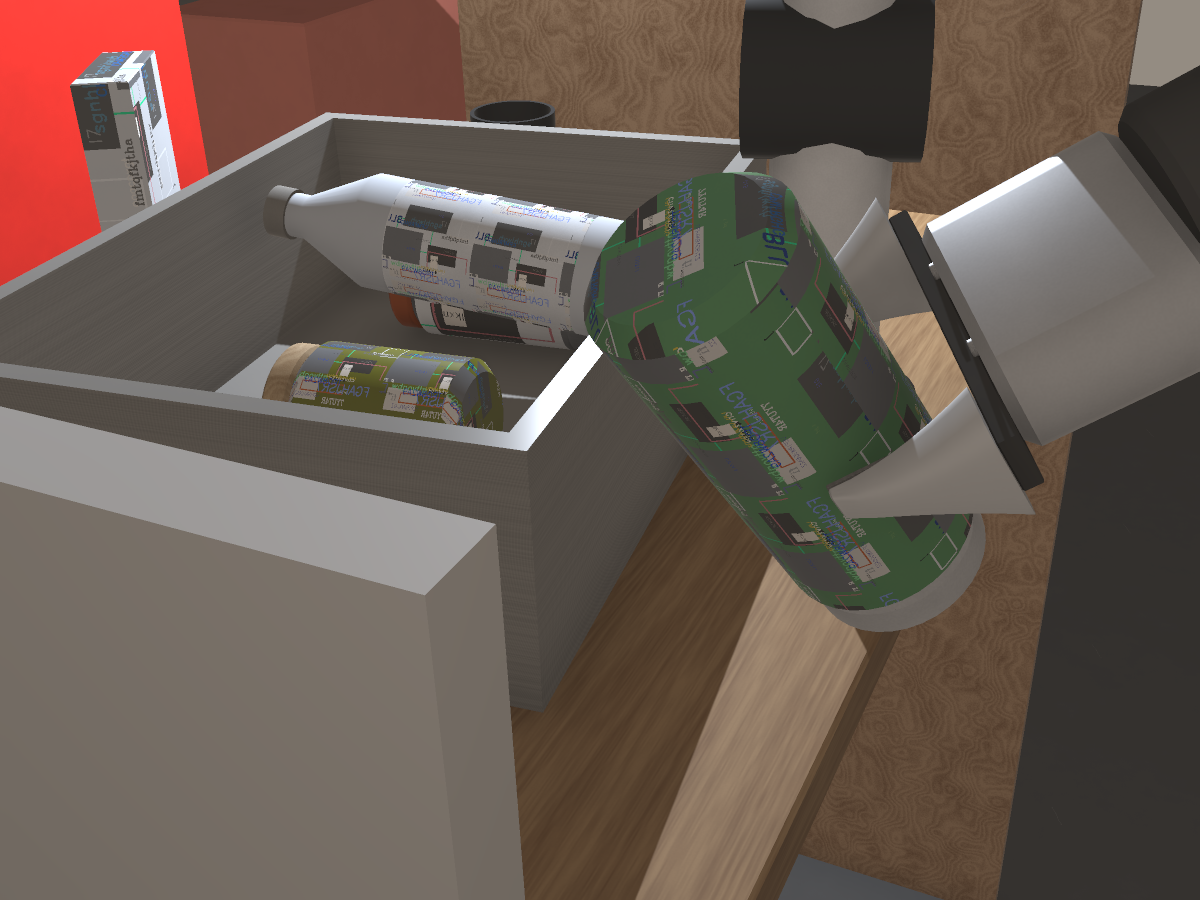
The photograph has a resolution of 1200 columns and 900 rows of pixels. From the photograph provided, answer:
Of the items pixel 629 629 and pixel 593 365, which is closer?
pixel 593 365

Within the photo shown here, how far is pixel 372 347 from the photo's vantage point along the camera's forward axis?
0.671m

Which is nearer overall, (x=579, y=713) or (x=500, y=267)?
(x=579, y=713)

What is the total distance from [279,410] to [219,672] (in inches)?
12.19

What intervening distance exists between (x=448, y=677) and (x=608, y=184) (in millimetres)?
678

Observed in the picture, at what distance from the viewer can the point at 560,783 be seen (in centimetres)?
50.1

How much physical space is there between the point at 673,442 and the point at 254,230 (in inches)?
12.09

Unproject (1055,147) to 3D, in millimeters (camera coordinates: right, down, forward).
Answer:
(384, -255, 1130)

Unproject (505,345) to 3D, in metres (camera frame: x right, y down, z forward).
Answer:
(-0.059, -0.066, 0.842)

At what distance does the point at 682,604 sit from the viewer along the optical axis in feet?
1.965

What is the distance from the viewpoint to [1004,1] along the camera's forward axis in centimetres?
109.5

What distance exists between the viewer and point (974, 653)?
1394 millimetres

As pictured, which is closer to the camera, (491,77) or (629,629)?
(629,629)

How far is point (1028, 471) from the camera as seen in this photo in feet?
1.116

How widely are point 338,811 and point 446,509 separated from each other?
0.951ft

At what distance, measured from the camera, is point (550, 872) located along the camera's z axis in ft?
1.520

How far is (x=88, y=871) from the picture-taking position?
0.262 m
